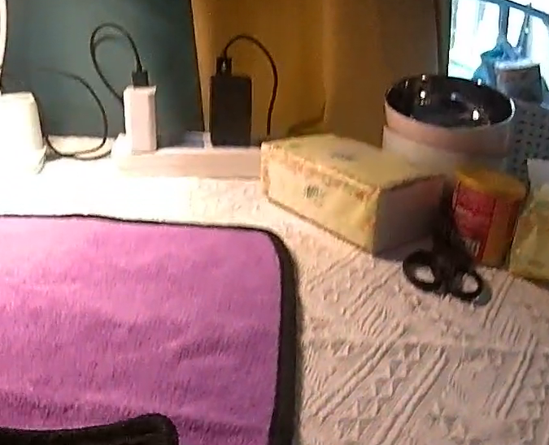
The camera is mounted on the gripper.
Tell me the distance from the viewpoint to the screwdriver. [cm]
I can't tell, because I don't see any screwdriver.

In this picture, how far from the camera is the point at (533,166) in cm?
around 34.7 cm

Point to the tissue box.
(347,192)

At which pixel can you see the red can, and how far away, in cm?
(485,216), 35.0 cm

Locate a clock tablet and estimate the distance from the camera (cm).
I can't find the clock tablet in this picture.

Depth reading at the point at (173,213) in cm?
around 38.9 cm

